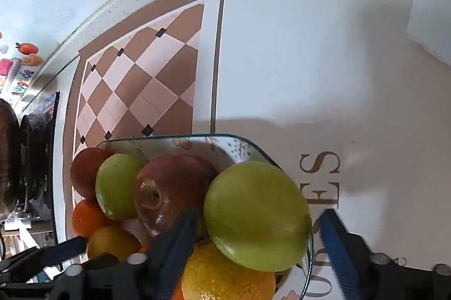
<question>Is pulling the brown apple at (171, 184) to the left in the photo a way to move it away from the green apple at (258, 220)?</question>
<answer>yes</answer>
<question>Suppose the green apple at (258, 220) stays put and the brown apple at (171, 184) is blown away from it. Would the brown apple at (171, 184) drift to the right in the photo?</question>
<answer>no</answer>
